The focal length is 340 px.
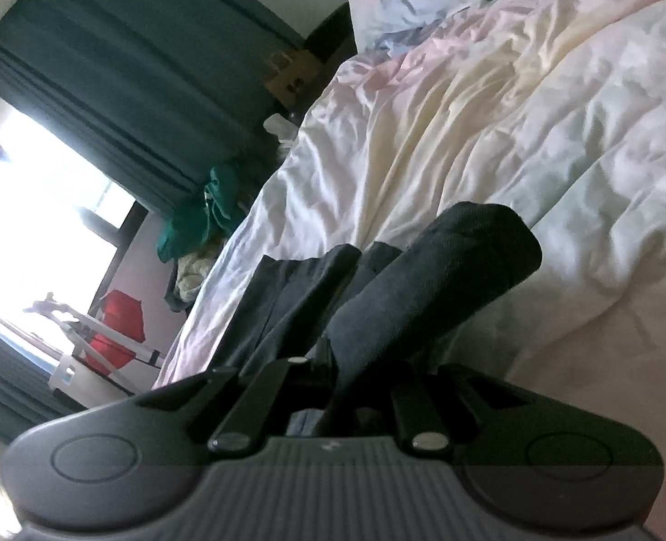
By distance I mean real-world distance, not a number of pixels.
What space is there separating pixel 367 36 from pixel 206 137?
44.00 inches

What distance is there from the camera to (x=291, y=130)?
130.7 cm

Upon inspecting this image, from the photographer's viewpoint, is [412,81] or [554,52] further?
[412,81]

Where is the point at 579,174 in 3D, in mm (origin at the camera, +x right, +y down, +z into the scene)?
(189, -73, 204)

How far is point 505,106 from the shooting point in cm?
29.9

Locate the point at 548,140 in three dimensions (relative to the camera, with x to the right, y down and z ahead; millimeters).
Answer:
(187, -113, 238)

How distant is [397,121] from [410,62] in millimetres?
185

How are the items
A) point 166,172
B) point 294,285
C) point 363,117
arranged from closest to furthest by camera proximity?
1. point 294,285
2. point 363,117
3. point 166,172

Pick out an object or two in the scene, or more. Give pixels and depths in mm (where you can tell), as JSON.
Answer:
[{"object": "window", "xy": [30, 195]}, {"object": "cloth", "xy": [291, 295]}, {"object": "crumpled white duvet", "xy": [510, 131], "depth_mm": 279}]

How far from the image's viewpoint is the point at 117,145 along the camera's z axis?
1.397 m

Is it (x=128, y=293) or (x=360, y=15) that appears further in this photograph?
(x=128, y=293)

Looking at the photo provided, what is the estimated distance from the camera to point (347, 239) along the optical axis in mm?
401

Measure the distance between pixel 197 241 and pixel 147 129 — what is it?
2.199ft

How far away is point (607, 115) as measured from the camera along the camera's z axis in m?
0.188

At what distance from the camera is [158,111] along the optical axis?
1444 mm

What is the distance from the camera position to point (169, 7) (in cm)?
131.0

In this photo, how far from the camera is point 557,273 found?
0.183 m

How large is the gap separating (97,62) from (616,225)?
81.78 inches
